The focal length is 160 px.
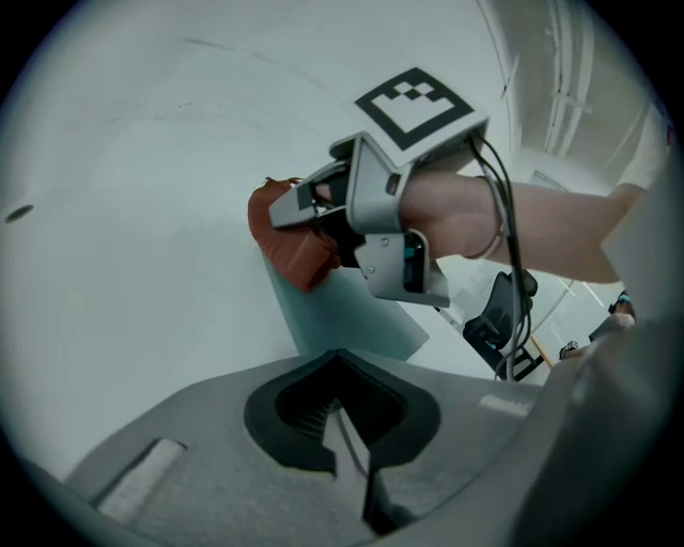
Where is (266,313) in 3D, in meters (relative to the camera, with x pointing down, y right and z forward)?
(0.038, -0.066, 0.132)

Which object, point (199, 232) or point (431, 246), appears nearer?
point (431, 246)

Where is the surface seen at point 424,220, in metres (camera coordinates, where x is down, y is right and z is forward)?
(-0.038, 0.063, 0.111)

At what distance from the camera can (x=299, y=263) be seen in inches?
5.85

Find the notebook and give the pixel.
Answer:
(347,317)

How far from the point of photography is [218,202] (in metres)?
0.247

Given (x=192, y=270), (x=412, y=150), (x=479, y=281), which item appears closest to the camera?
(x=412, y=150)

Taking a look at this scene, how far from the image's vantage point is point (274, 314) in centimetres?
13.5

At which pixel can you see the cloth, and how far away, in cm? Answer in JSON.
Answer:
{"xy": [290, 234], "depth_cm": 15.1}

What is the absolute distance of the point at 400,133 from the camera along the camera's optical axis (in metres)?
0.083

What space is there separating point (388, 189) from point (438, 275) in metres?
0.091

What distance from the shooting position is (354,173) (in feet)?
0.327

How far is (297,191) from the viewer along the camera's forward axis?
5.08 inches

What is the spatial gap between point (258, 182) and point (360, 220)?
13.12 inches

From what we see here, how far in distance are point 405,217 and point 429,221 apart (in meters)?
0.019

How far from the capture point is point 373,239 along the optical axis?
11.7 centimetres

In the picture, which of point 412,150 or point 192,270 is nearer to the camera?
point 412,150

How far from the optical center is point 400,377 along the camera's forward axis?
0.180 ft

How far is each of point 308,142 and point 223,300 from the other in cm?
38.2
